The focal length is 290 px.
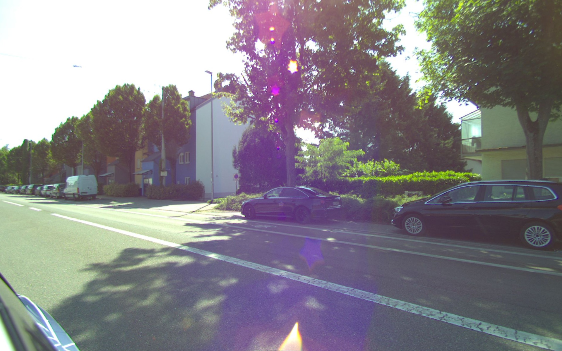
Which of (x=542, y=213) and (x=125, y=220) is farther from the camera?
(x=125, y=220)

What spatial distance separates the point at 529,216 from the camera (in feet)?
22.6

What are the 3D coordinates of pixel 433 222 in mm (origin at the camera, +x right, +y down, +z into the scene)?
(4494, 1344, 8392)

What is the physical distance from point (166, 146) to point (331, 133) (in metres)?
18.7

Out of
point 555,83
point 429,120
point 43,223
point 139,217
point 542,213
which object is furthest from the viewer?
point 429,120

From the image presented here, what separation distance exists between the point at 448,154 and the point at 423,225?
4062cm

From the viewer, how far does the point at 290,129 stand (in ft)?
52.8

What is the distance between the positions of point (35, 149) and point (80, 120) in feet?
64.1

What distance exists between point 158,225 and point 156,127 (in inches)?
832

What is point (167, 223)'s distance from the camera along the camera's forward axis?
11353 millimetres

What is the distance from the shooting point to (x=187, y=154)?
31953mm

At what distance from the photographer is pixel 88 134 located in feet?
135

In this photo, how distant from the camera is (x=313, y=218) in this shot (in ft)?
35.9

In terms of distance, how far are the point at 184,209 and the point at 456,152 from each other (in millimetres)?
43014

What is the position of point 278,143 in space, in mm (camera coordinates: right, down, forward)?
(136, -2207, 21640)

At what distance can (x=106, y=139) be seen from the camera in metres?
32.8

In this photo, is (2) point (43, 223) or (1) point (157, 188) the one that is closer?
(2) point (43, 223)

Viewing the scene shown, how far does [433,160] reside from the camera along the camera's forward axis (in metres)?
39.3

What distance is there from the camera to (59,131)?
47.8 meters

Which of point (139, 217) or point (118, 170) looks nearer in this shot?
point (139, 217)

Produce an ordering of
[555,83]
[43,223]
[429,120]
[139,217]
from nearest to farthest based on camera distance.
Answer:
[555,83], [43,223], [139,217], [429,120]

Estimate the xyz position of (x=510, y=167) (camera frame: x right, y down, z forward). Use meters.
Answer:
(12.64, -0.38, 15.75)

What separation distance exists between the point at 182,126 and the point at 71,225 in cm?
1815
